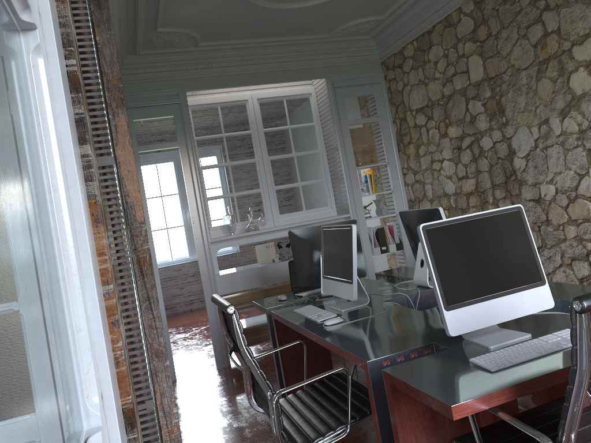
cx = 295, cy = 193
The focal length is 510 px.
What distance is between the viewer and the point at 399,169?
555cm

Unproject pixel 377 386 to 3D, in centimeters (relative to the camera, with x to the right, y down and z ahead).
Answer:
(31, 74, 195)

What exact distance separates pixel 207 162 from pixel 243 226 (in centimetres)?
77

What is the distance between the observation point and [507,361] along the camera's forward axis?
5.47 ft

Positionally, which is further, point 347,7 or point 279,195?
point 279,195

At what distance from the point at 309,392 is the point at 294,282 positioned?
1905mm

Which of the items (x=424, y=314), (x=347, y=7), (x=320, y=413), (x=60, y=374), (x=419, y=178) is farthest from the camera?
(x=419, y=178)

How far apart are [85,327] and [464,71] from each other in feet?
14.2

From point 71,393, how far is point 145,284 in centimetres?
154

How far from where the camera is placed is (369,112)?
607 cm

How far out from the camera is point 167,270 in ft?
27.5

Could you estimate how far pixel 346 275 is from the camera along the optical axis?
286cm

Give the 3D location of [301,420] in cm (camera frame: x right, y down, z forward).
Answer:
(3, 100, 224)

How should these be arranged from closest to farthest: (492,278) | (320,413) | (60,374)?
(60,374) → (492,278) → (320,413)

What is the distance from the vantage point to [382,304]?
9.50 feet

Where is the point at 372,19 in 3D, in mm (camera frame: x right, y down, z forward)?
(722, -1623, 4790)

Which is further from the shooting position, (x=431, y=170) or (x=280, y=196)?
(x=280, y=196)

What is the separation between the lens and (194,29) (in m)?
4.32

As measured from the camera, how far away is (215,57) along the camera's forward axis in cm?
496

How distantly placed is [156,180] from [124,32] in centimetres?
476

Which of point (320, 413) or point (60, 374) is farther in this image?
point (320, 413)

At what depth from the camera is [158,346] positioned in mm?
1929

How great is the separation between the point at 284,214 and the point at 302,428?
3407 millimetres
